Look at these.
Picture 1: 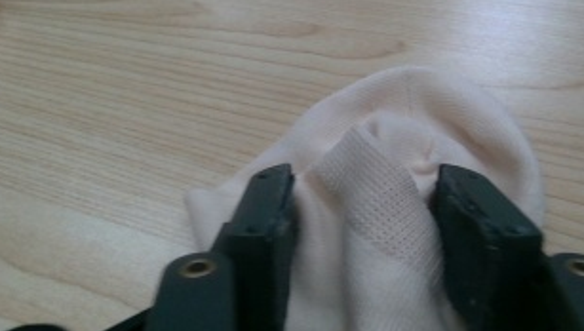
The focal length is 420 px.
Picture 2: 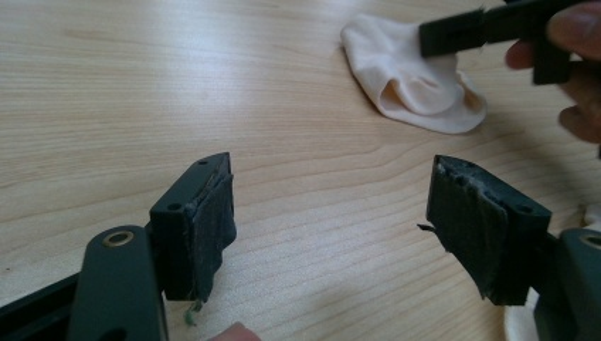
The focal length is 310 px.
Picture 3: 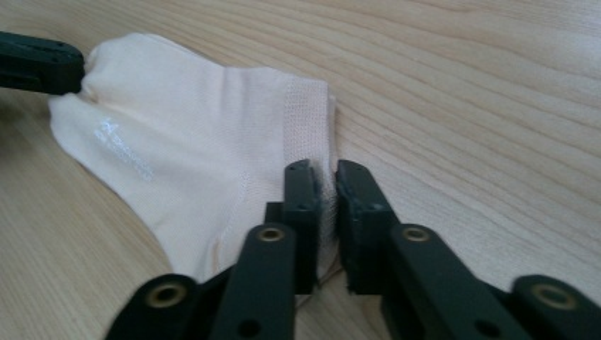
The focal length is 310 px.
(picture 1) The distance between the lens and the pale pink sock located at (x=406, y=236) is eighty-six millimetres.
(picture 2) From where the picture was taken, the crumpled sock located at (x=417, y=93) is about two hundred five millimetres away.
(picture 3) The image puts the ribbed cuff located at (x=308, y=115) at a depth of one hundred eight millimetres.
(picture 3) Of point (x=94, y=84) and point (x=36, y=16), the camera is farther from point (x=36, y=16).
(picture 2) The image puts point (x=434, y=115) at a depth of two hundred seven millimetres.
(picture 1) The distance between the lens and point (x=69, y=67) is one hundred sixty-one millimetres.
